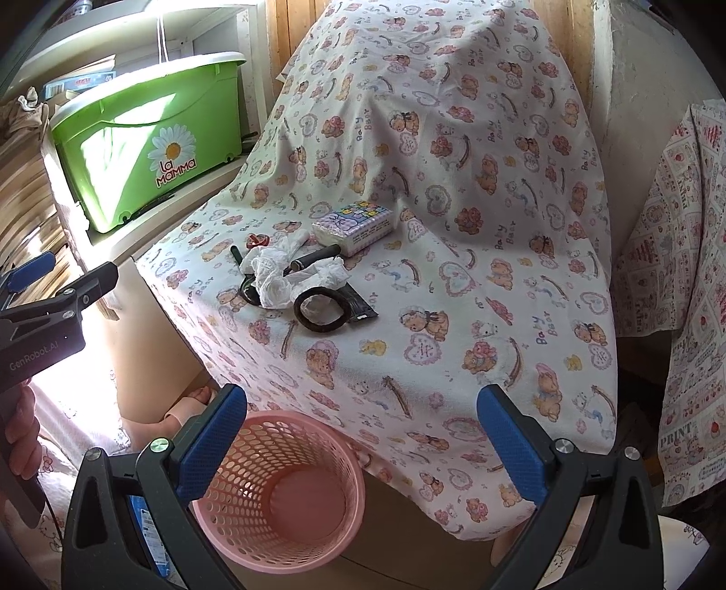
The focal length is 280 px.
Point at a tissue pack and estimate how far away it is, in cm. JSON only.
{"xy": [359, 224], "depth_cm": 26.1}
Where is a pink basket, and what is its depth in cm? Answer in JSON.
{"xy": [281, 507], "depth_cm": 43.1}
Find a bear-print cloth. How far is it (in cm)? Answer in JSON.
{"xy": [447, 115], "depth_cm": 24.5}
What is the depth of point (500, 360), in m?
0.17
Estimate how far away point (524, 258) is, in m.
0.27
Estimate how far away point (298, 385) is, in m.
0.25
